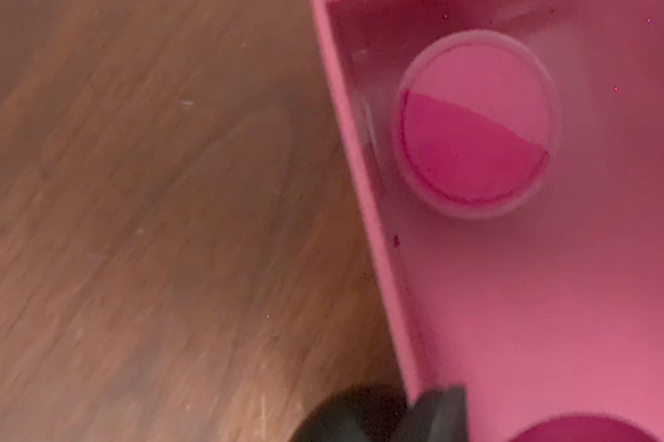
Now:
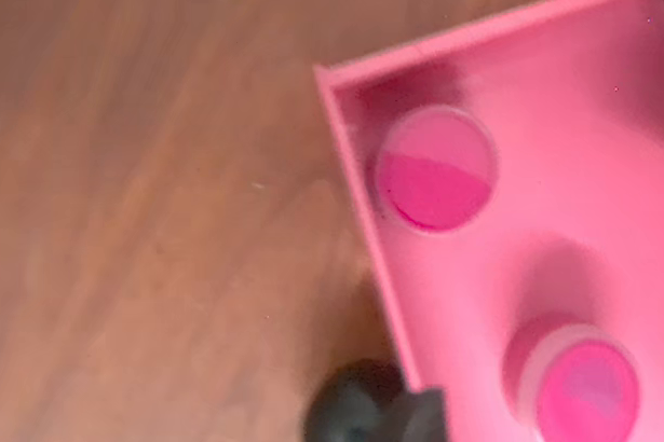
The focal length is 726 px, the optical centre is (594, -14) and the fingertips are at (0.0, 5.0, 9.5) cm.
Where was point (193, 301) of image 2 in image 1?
[83, 248]
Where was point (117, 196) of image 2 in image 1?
out of view
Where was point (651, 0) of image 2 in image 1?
out of view
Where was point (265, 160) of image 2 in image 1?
[200, 70]
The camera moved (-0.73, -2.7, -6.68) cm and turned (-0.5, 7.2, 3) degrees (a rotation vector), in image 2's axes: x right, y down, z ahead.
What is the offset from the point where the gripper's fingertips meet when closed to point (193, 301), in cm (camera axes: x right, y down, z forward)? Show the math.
Match in image 1: (83, 248)
Lens distortion: small
Corrected for the turn = (83, 248) rotated by (0.5, -7.2, -3) degrees = (-49, 299)
Parallax in x = -49 - 193 = -242 px
Pixels from centre = -49 - 594 = -643 px
Depth = (focal length * move right - pixels from centre * move ahead) / parallax = (726 * (-0.73) - (-643) * (-6.68)) / (-242) = (-529.98 - 4295.24) / (-242) = -4825.22 / (-242) = 19.9 cm
Right of the camera ~ -10.9 cm
Down from the camera ~ 8.1 cm
From the fingertips = (right, down, depth) - fingertips = (-10.9, 8.1, 19.9) - (0.0, 5.0, 9.5) = (-10.9, 3.1, 10.4) cm
Between the fingers? no
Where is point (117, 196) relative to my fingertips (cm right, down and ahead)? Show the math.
Match in image 1: out of view, so can't triangulate
Depth by eye ~ 19.7 cm
Right of the camera ~ -13.0 cm
Down from the camera ~ 5.3 cm
From the fingertips = (right, down, depth) - fingertips = (-13.0, 5.3, 19.7) - (0.0, 5.0, 9.5) = (-13.0, 0.3, 10.2) cm
Between the fingers? no
